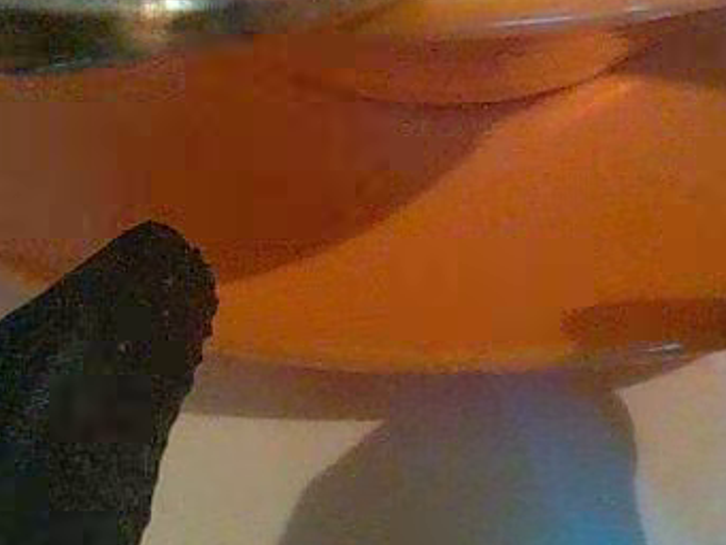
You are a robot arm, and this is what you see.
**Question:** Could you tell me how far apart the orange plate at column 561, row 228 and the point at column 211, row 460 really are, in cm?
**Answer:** approx. 6.0 centimeters

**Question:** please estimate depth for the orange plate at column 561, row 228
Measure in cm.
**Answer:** approx. 12.8 centimeters

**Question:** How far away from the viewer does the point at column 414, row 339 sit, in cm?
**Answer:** approx. 11.3 centimeters

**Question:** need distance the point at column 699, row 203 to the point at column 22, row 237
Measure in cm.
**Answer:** approx. 10.0 centimeters

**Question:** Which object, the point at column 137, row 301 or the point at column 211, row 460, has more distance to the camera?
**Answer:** the point at column 211, row 460

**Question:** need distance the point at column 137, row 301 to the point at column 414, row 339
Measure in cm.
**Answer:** approx. 3.9 centimeters

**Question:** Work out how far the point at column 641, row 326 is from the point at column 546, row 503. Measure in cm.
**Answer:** approx. 2.6 centimeters

